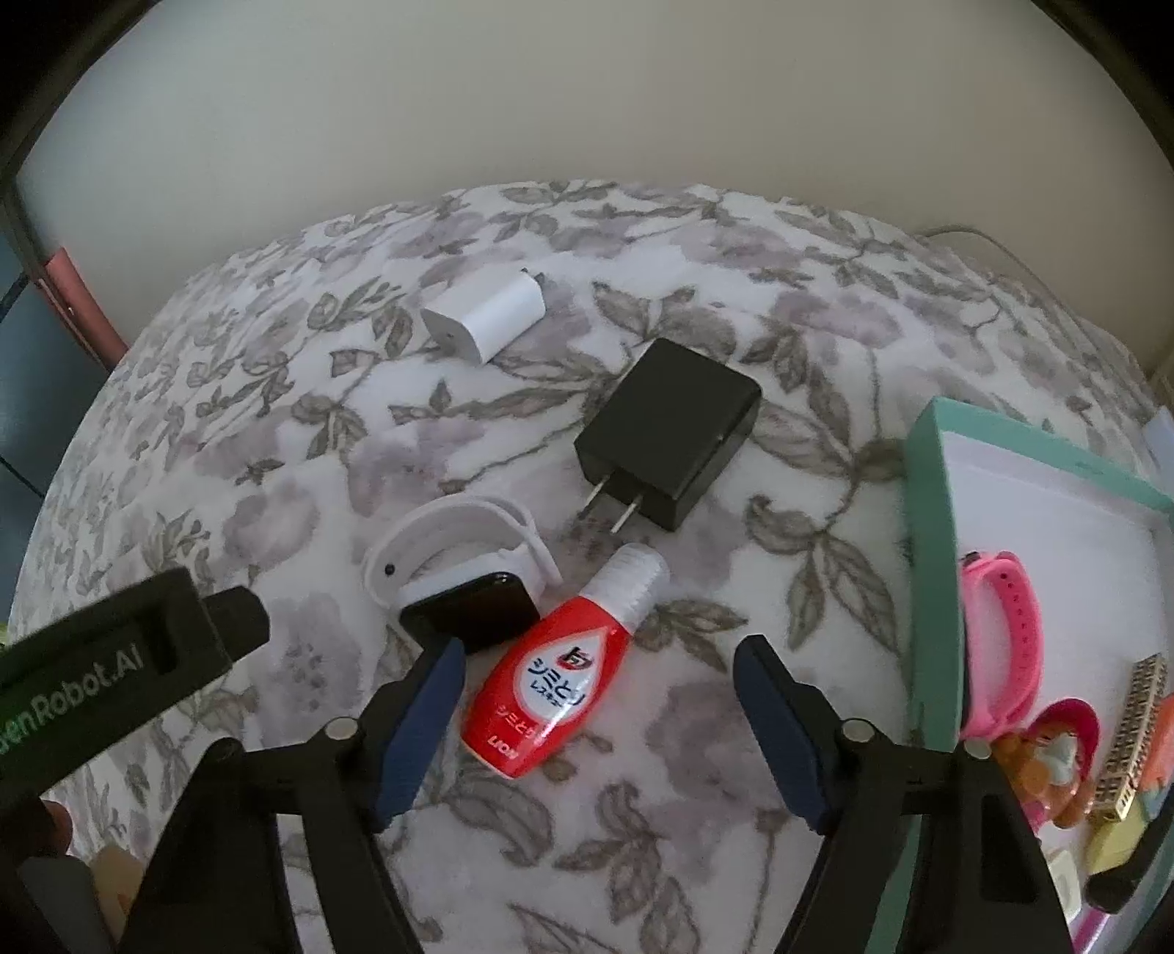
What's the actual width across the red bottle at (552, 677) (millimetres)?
It's about 25 mm across.
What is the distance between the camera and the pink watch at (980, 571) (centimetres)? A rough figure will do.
The camera is 11 cm from the pink watch at (980, 571).
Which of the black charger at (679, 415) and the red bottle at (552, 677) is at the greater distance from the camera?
The black charger is further.
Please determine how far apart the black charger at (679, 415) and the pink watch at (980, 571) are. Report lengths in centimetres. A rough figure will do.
Somewhere around 11 cm.
